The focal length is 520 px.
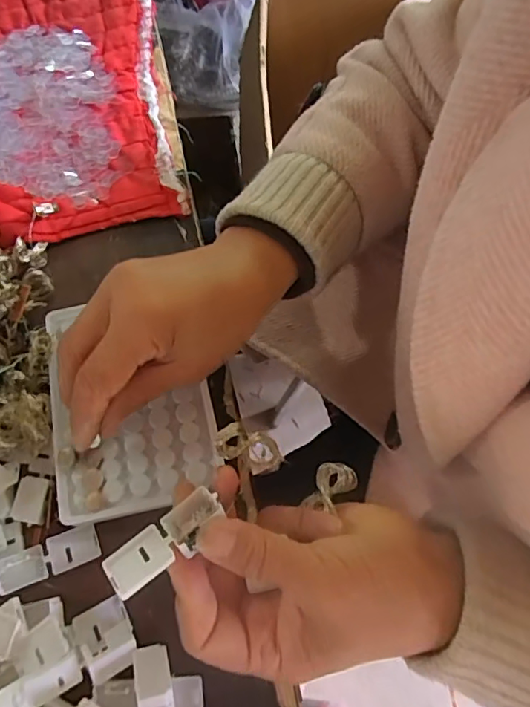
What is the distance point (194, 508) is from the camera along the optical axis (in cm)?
24.3

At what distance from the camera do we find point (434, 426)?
25.7 centimetres

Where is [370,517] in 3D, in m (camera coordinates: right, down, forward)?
(0.049, 0.078, 0.271)

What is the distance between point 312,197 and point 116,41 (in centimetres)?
28.6

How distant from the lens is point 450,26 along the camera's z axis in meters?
0.29

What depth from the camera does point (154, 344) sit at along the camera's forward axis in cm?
23.8

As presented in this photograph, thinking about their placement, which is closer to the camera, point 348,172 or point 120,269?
point 120,269

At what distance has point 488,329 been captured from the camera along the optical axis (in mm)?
213

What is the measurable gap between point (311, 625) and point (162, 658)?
8.7cm

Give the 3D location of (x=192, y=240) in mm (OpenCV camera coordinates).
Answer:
(-55, -84, 368)

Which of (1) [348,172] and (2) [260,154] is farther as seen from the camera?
(2) [260,154]

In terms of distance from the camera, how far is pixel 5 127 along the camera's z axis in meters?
0.39

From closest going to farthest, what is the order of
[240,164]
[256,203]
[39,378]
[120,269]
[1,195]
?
1. [120,269]
2. [256,203]
3. [39,378]
4. [1,195]
5. [240,164]

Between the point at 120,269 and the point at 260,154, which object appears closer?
the point at 120,269

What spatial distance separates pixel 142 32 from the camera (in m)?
0.43

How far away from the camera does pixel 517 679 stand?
0.822 ft

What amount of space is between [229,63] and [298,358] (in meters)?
1.01

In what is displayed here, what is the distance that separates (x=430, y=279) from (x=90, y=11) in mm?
425

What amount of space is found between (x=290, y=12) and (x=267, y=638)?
878mm

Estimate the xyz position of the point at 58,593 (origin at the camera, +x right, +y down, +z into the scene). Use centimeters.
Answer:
(-11.6, 13.0, 28.8)

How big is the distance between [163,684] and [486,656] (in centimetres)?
14.6

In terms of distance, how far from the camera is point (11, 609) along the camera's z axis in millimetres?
270

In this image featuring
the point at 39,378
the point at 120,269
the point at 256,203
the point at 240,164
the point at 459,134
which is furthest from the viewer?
the point at 240,164
